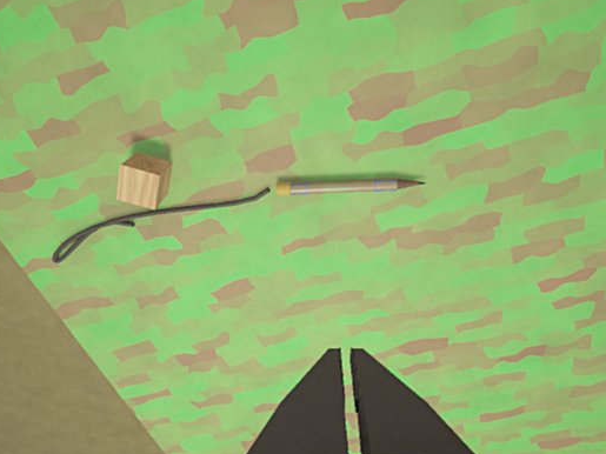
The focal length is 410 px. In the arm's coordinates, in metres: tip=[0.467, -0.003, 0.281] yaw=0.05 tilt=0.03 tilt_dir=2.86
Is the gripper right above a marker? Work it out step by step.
Marker: pixel (344, 186)
Going straight down, the gripper lands at: (332, 141)
Error right in the image ≈ 0.011 m
Error up in the image ≈ -0.039 m
Image right, in the arm's axes = (cos(yaw), sin(yaw)) = (cos(0.05), sin(0.05)) = (0.999, 0.050)
Image up, in the arm's axes = (-sin(yaw), cos(yaw)) = (-0.050, 0.999)
Move = error right × image right + error up × image up = 0.011 × (0.999, 0.050) + (-0.039) × (-0.050, 0.999) = (0.013, -0.038) m
Target = tip + move = (0.467, -0.003) + (0.013, -0.038) = (0.480, -0.041) m
Distance to move = √(0.013² + (-0.038)²) = 0.040 m
Lined up (within 0.02 m)? 0.040 ≥ 0.02, so no
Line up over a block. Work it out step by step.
Block: pixel (144, 180)
Going straight down, the gripper lands at: (332, 141)
Error right in the image ≈ -0.161 m
Error up in the image ≈ -0.024 m
Image right, in the arm's axes = (cos(yaw), sin(yaw)) = (cos(0.05), sin(0.05)) = (0.999, 0.050)
Image up, in the arm's axes = (-sin(yaw), cos(yaw)) = (-0.050, 0.999)
Move = error right × image right + error up × image up = -0.161 × (0.999, 0.050) + (-0.024) × (-0.050, 0.999) = (-0.160, -0.032) m
Target = tip + move = (0.467, -0.003) + (-0.160, -0.032) = (0.307, -0.035) m
Distance to move = √((-0.160)² + (-0.032)²) = 0.163 m
Lined up to begin with (within 0.02 m)? 0.163 ≥ 0.02, so no
